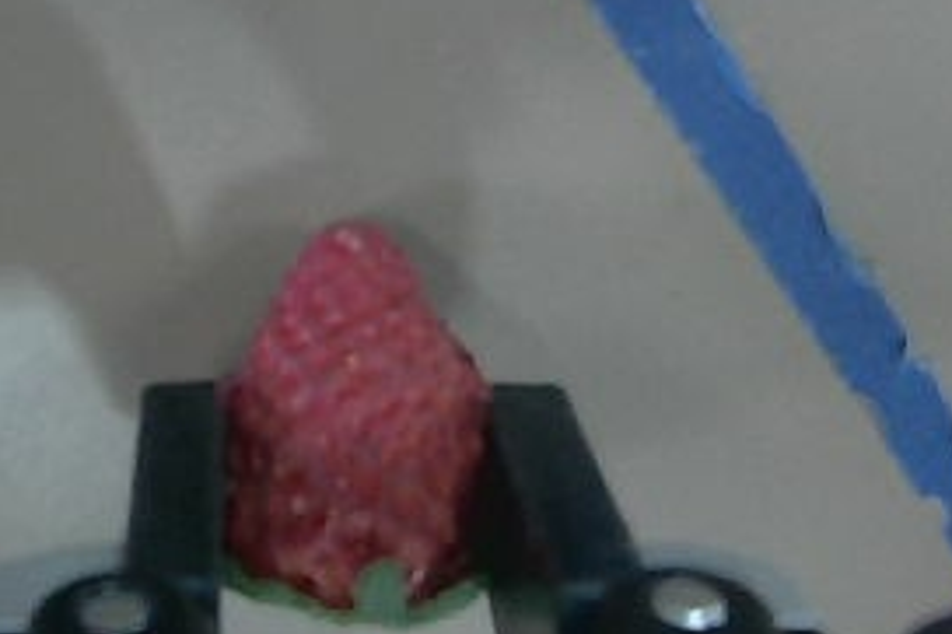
* **the red strawberry width across:** 0.023m
* **the red strawberry camera distance:** 0.145m
